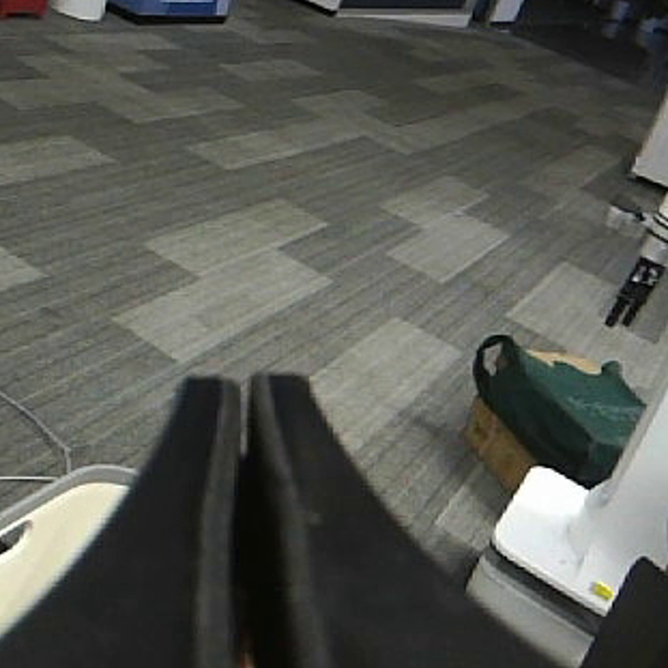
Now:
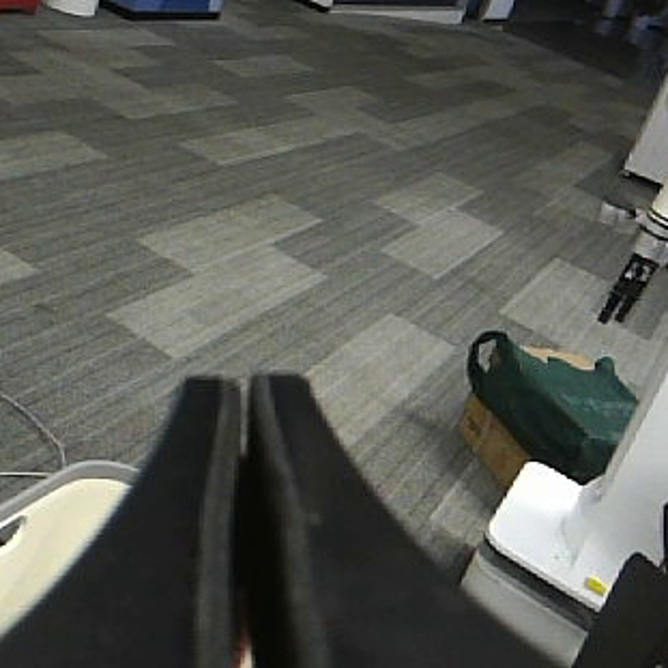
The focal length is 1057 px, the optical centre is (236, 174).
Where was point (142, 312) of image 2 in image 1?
[148, 316]
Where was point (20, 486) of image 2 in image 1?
[26, 490]
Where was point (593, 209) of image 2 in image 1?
[600, 212]
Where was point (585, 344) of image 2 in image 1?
[591, 348]
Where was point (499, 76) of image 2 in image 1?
[506, 79]
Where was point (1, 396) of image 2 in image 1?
[6, 400]
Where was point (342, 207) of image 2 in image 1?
[349, 210]
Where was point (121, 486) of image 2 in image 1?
[123, 489]
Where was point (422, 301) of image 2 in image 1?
[427, 305]
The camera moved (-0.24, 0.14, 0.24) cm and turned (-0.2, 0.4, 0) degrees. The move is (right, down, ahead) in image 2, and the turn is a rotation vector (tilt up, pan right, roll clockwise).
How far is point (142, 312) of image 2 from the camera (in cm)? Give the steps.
In image 1: (148, 316)
Lens distortion: small
Corrected for the turn = (148, 316) rotated by (0.2, -0.4, 0) degrees = (141, 312)
Disparity in x = 141 - 142 = -1 px, too small to triangulate
Estimated depth: about 294.2 cm
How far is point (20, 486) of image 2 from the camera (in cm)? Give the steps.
In image 1: (26, 490)
Lens distortion: small
Corrected for the turn = (26, 490) rotated by (0.2, -0.4, 0) degrees = (19, 486)
Disparity in x = 19 - 20 = -1 px, too small to triangulate
Estimated depth: about 214.0 cm
